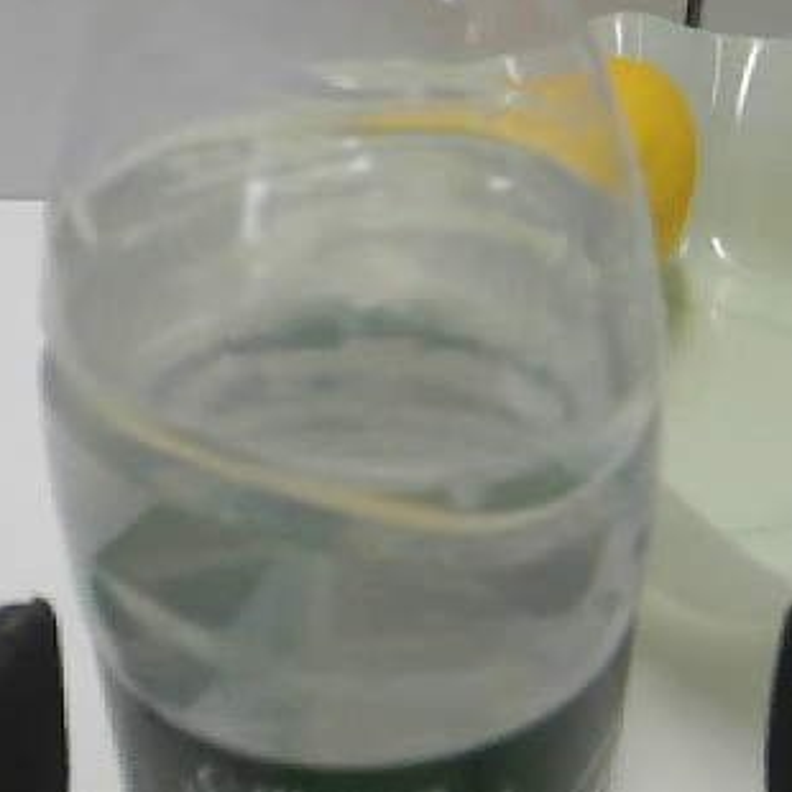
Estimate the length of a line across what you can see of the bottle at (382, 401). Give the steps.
Physical span ≈ 14.1 cm
Opposite edges: (44, 401), (655, 401)
Apparent span = 655 − 44 = 611 px
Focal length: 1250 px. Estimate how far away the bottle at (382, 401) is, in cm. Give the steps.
Depth = focal length × physical span ÷ apparent span = 1250 × 14.1 ÷ 611 = 28.8 cm
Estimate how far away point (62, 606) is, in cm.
23.9
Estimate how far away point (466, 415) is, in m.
0.274
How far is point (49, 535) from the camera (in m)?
0.256
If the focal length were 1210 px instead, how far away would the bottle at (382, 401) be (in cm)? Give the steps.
Depth = focal length × physical span ÷ apparent span = 1210 × 14.1 ÷ 611 = 27.9 cm
